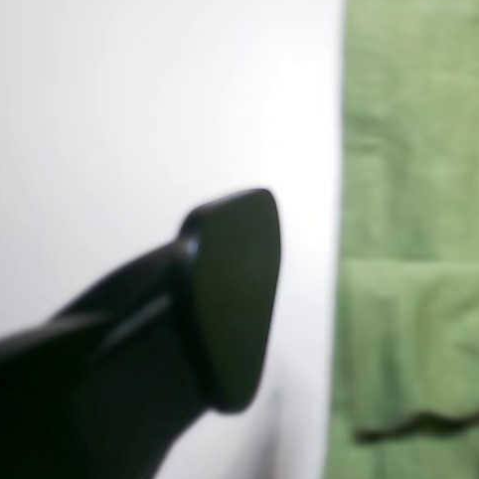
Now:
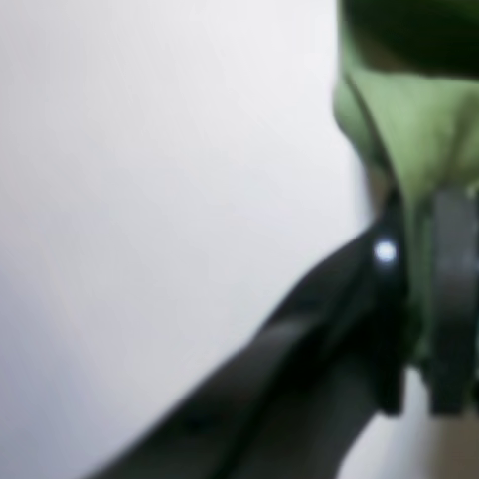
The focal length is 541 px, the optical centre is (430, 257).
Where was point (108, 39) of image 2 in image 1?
[18, 259]
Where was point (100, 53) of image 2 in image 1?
[6, 275]
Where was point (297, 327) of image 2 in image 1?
on the gripper
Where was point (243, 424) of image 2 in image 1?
on the gripper
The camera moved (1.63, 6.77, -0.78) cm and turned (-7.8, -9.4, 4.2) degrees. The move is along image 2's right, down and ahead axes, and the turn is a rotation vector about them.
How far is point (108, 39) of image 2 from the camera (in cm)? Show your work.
Match in image 1: (18, 259)
Lens distortion: small
Without the rotation = (18, 259) rotated by (7.8, 9.4, -4.2) degrees = (141, 213)
Parallax in y = 213 - 39 = 174 px
Pixels from centre = 213 - 257 = -44 px
Depth = (focal length · move down - pixels from centre · move ahead) / parallax = (541 · 6.77 - (-44) · (-0.78)) / 174 = (3662.57 - 34.32) / 174 = 3628.25 / 174 = 20.9 cm
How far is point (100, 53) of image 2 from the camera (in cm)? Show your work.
Match in image 1: (6, 275)
Lens distortion: small
Without the rotation = (6, 275) rotated by (7.8, 9.4, -4.2) degrees = (133, 228)
Parallax in y = 228 - 53 = 175 px
Pixels from centre = 228 - 257 = -29 px
Depth = (focal length · move down - pixels from centre · move ahead) / parallax = (541 · 6.77 - (-29) · (-0.78)) / 175 = (3662.57 - 22.62) / 175 = 3639.95 / 175 = 20.8 cm
